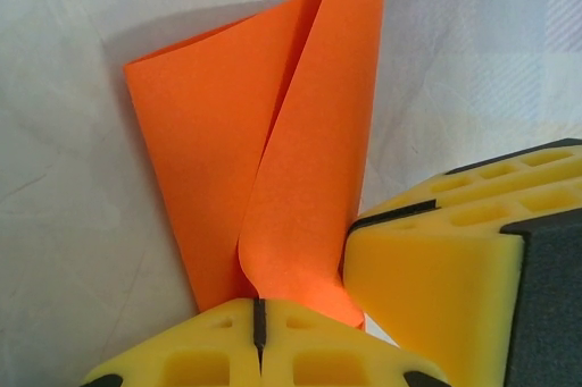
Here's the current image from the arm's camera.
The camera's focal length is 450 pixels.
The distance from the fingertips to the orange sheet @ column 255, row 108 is 4.5 centimeters.
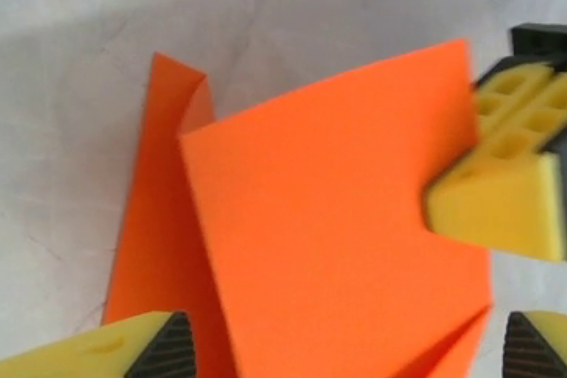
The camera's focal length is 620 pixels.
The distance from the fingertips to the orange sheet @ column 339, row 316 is 6.9 centimeters.
